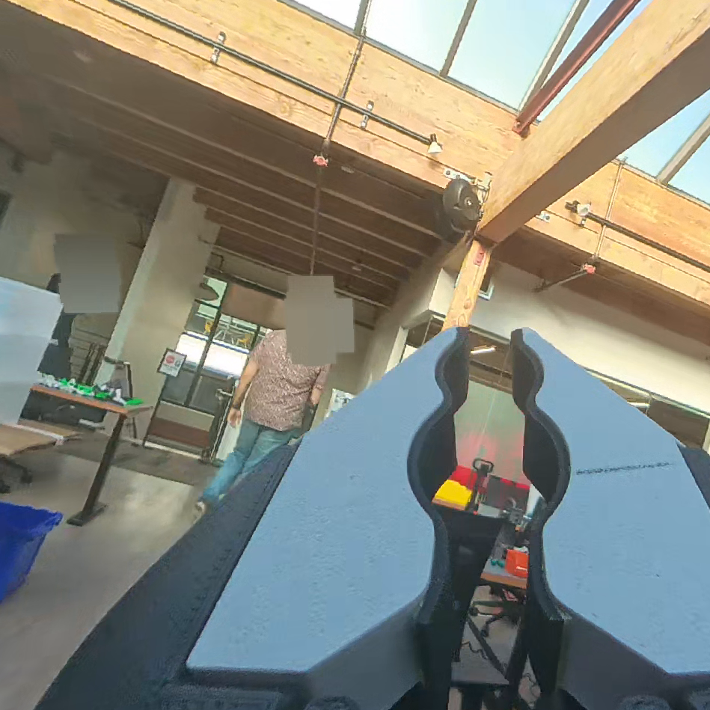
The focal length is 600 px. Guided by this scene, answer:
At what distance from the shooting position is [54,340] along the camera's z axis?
5.312 metres

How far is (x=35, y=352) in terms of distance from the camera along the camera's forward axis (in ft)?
8.562

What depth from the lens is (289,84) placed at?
200.75 inches

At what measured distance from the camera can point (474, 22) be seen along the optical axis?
4.938m

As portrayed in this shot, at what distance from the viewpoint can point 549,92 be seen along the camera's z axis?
448.8cm

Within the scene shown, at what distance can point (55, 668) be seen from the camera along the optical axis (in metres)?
2.448

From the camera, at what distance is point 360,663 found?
66 millimetres

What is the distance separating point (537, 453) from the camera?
3.93 inches

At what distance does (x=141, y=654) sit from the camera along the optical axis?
0.235 ft
